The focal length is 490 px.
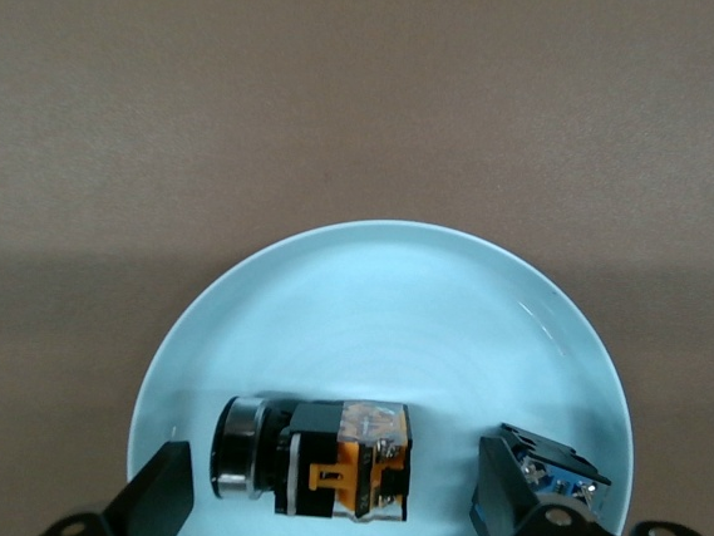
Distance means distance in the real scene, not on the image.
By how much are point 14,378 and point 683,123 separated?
27.8 centimetres

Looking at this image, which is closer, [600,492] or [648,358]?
[600,492]

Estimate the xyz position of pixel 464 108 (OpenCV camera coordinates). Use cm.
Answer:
(4.1, -6.0, 18.3)

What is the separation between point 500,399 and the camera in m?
0.19

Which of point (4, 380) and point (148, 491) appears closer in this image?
point (148, 491)

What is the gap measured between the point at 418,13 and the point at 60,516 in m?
0.24

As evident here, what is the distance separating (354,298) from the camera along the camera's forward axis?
186 millimetres

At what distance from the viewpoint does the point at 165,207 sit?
0.19 m

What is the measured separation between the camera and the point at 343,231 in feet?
0.56

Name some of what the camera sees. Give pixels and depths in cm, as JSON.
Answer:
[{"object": "switch", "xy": [315, 458], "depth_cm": 15.8}]

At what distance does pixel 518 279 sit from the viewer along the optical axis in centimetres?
17.5

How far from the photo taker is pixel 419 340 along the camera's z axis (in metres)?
0.19

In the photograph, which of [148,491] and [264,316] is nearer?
[148,491]

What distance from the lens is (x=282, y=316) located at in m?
0.19

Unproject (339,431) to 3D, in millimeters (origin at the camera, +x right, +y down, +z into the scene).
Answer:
(-6, 54, 162)

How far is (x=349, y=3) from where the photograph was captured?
0.18 meters

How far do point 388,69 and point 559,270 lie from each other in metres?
0.10

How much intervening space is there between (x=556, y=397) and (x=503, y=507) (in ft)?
0.26
